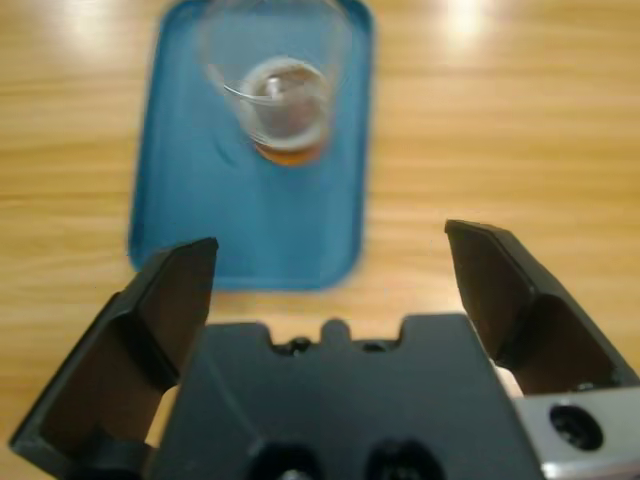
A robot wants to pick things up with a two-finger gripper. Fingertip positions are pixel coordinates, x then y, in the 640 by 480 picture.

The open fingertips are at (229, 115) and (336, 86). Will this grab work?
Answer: Yes

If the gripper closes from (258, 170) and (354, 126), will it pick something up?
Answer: No

